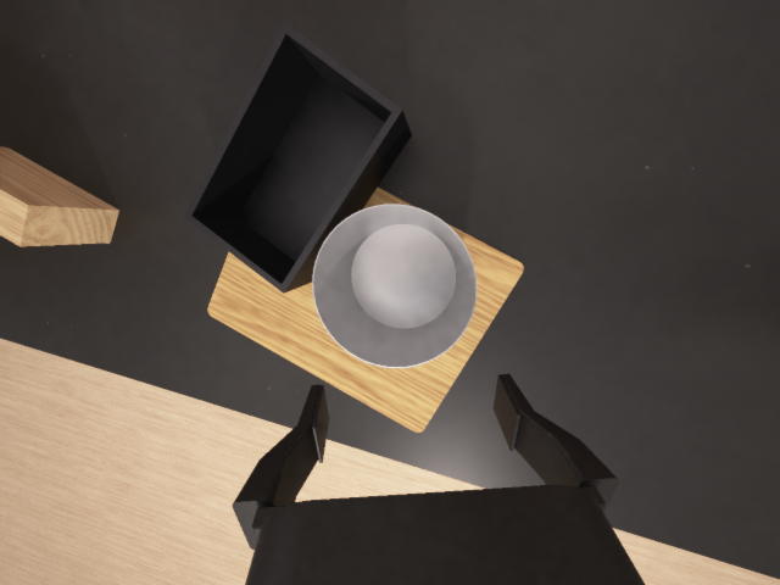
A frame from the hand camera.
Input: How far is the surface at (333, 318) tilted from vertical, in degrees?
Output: 9
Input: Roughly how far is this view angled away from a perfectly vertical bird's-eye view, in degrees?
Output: 14
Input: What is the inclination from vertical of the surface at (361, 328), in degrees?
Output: 12
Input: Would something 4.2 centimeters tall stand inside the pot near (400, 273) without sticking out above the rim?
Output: Yes
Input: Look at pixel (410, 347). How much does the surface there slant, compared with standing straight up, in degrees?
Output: 11
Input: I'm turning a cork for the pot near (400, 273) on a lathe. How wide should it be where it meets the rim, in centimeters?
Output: 14.1
